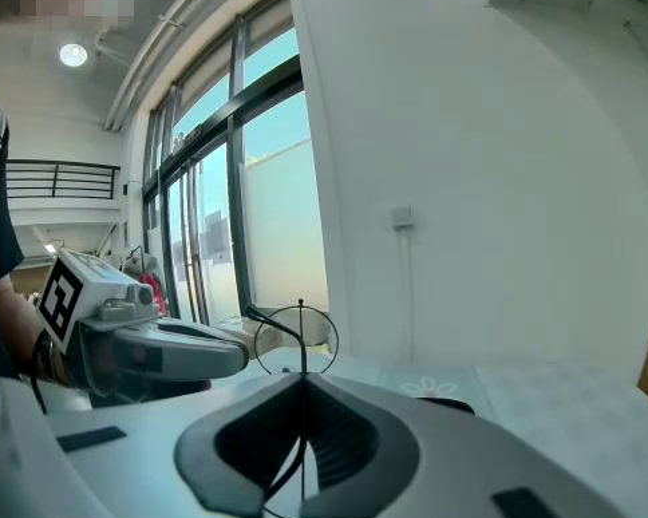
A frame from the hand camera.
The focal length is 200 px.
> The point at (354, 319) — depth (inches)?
I'd estimate 35.4 in.
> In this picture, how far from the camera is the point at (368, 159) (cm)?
That's 83.1 cm.
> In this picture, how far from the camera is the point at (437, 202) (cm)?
I'd say 72.8 cm.
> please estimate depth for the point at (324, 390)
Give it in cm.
About 8.7 cm from the camera.
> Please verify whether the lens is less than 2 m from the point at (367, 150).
yes
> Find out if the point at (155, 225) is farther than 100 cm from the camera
yes
